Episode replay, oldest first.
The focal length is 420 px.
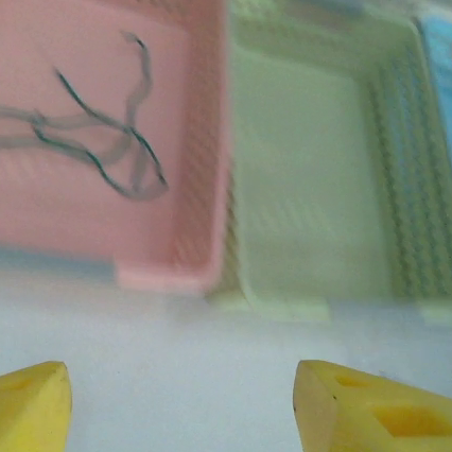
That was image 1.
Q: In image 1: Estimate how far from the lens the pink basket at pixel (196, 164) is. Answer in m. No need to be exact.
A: about 0.33 meters
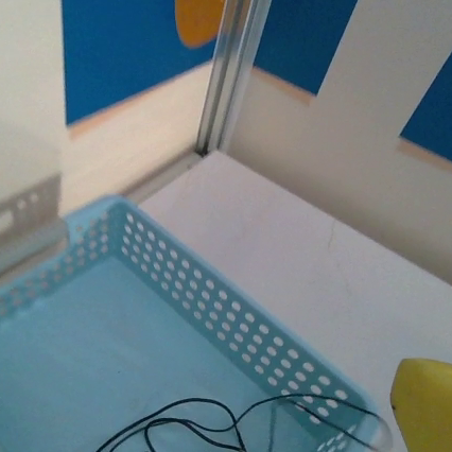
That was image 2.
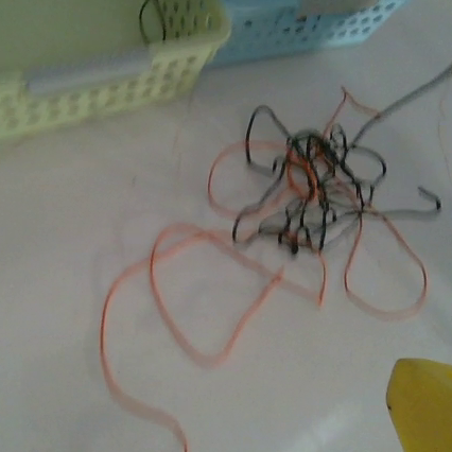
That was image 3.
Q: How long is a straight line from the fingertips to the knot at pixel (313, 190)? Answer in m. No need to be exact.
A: about 0.27 meters
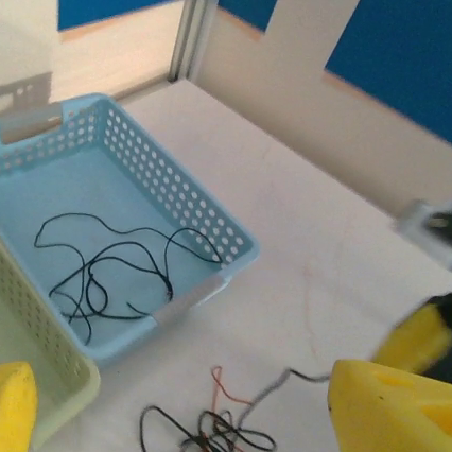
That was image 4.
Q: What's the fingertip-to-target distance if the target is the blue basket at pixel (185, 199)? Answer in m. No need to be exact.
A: about 0.40 meters
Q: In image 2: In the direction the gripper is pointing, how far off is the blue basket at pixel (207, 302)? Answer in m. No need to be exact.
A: about 0.24 meters
